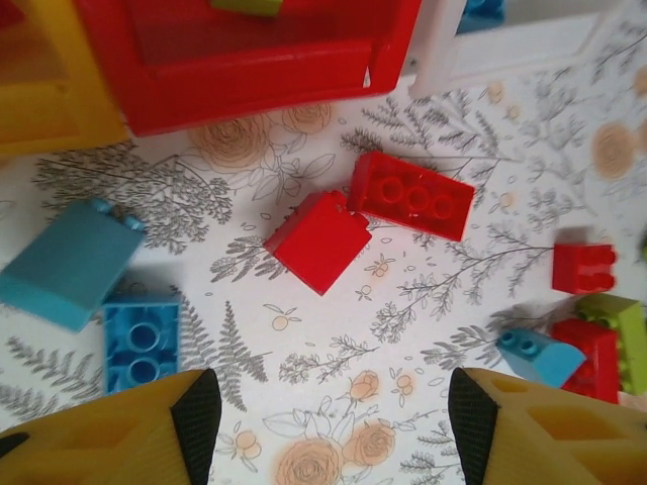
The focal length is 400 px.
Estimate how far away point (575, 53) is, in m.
0.215
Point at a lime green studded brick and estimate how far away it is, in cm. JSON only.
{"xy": [619, 313], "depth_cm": 24.8}
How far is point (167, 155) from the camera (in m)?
0.188
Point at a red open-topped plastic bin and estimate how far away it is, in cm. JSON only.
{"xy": [185, 63], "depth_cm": 14.4}
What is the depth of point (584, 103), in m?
0.262
